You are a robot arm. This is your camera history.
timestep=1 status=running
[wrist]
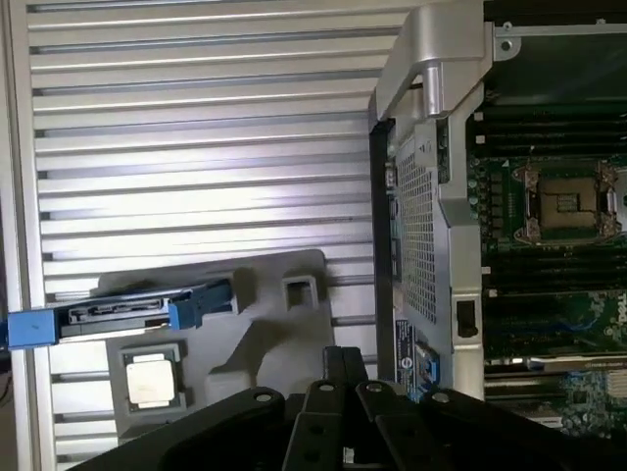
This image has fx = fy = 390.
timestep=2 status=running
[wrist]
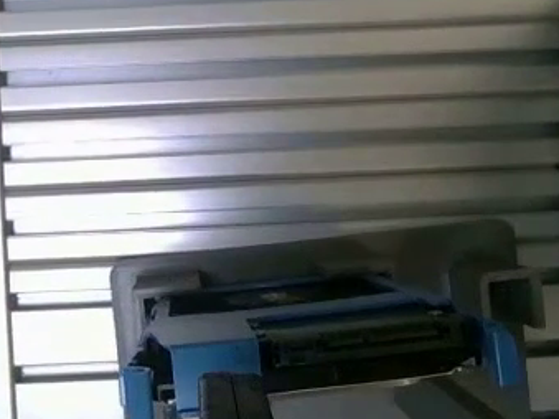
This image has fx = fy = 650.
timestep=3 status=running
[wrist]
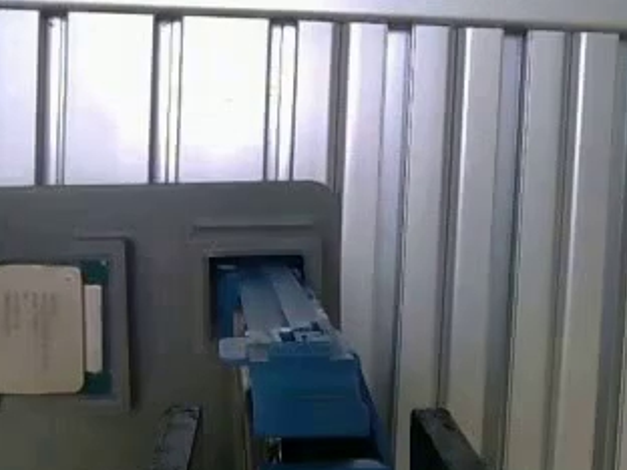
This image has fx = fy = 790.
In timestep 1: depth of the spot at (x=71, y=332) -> Approximately 21.7 cm
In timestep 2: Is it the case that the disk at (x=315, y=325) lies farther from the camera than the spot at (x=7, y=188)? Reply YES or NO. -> NO
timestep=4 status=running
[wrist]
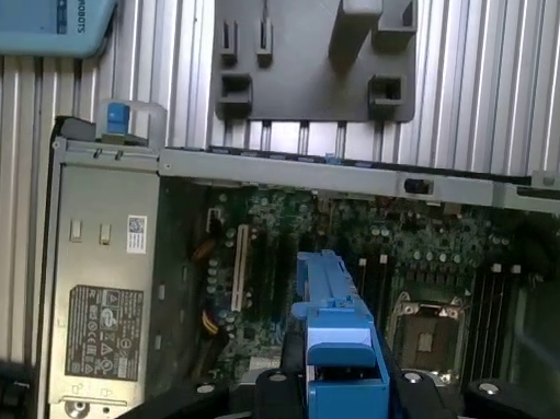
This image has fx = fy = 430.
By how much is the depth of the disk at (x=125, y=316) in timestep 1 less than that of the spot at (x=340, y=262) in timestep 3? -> 5.5 cm
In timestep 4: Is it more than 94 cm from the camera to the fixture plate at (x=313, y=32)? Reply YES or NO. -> NO
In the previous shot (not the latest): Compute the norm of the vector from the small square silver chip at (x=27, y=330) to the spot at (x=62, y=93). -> Approximately 8.1 cm
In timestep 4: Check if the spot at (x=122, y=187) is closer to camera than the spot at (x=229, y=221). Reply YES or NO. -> YES
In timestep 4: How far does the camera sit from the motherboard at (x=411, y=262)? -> Approximately 43.8 cm
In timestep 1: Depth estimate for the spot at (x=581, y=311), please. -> Approximately 35.8 cm
